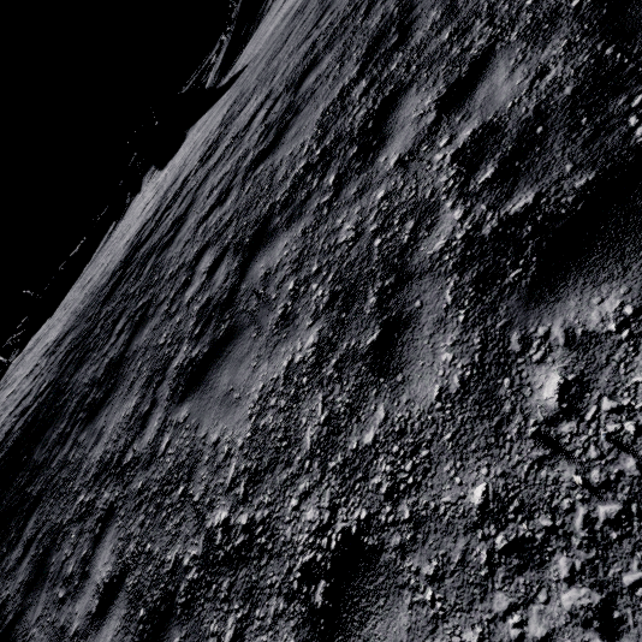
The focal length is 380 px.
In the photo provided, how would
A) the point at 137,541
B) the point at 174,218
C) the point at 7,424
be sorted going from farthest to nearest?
the point at 7,424
the point at 174,218
the point at 137,541

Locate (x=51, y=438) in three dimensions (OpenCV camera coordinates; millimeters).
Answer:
(-6299, 2721, 9201)

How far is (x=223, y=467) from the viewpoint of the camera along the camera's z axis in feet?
11.2

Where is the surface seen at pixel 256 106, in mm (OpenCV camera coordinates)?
(-1566, -5260, 9250)

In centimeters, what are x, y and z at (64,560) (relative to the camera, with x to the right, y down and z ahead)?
(-348, 325, 541)

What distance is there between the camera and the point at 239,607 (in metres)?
2.59

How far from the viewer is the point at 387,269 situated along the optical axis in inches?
113

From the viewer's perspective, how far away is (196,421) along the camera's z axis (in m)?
4.15

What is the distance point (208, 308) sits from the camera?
5.39 m

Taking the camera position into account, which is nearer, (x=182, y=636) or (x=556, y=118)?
(x=556, y=118)

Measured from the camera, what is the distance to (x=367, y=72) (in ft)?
15.9

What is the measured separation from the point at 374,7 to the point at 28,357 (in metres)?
24.1

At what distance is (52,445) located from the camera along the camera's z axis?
28.8 feet

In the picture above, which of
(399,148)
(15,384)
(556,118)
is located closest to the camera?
(556,118)

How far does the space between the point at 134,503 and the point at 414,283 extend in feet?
13.3

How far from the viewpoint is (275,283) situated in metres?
4.16

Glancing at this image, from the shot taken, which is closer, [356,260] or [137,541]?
[356,260]

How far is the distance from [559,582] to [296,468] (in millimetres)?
1657

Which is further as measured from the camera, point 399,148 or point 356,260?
point 399,148

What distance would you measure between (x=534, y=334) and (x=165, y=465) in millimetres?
3930

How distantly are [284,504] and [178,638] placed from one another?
138 centimetres

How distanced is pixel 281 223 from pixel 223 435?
259 centimetres

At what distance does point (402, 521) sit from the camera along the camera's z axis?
195cm
